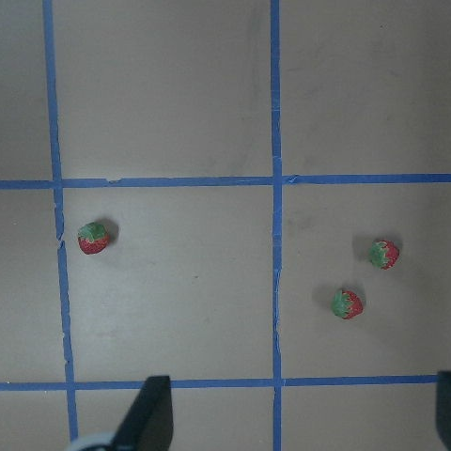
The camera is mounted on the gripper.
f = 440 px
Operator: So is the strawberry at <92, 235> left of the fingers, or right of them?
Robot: Left
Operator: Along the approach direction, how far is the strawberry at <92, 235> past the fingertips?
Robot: 304 mm
